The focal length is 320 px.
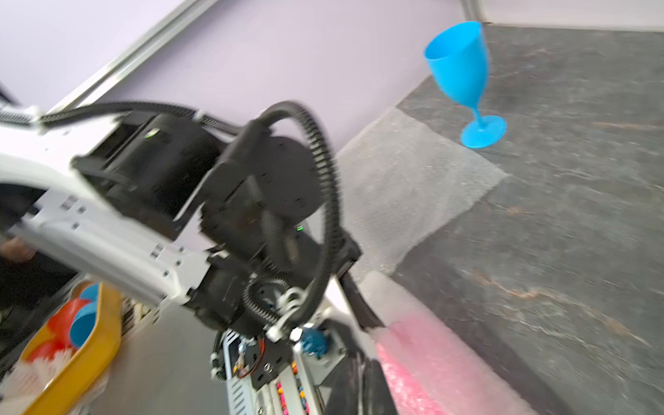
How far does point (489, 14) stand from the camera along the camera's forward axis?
0.75 meters

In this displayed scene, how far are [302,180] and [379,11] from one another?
0.64 meters

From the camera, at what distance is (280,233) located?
8.02 inches

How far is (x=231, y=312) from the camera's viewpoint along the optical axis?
46.2 centimetres

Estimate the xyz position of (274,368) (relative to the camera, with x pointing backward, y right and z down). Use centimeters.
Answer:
(-47.6, -7.9, 21.5)

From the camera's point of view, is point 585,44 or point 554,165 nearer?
point 554,165

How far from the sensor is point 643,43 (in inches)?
17.76

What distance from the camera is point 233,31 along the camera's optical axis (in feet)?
2.06

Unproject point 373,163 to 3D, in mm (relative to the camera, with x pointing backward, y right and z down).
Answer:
(-653, 89, -85)

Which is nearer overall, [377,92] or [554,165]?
[554,165]

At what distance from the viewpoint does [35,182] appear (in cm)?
26.5

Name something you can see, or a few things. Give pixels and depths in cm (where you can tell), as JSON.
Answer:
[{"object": "blue wine glass", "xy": [467, 73]}, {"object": "flat bubble wrap sheet", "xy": [412, 179], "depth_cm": 56.0}]

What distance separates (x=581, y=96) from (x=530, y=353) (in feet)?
1.24

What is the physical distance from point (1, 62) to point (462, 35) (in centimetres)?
71.2

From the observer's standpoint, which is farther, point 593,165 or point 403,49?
point 403,49

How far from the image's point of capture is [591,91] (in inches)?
17.87

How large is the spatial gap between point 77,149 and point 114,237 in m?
0.17

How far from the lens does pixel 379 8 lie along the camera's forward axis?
703 millimetres
